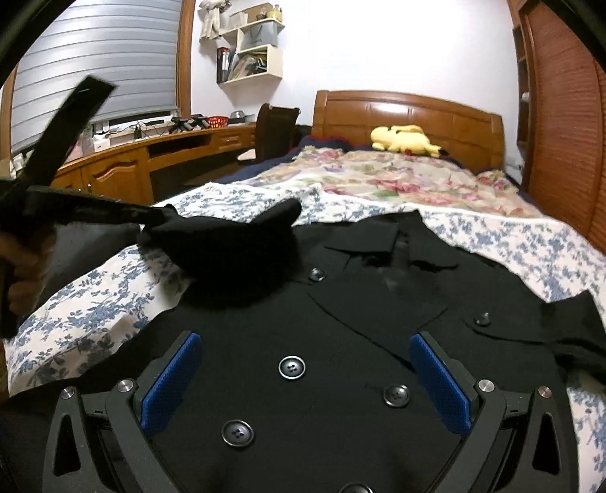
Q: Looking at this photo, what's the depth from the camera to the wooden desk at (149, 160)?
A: Roughly 102.0 centimetres.
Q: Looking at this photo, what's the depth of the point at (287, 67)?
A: Roughly 163.5 centimetres.
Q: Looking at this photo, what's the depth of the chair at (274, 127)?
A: Roughly 129.4 centimetres.
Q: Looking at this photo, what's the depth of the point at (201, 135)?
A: Roughly 135.6 centimetres.
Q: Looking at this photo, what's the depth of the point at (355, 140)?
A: Roughly 158.0 centimetres.
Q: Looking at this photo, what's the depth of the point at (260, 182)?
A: Roughly 87.3 centimetres.
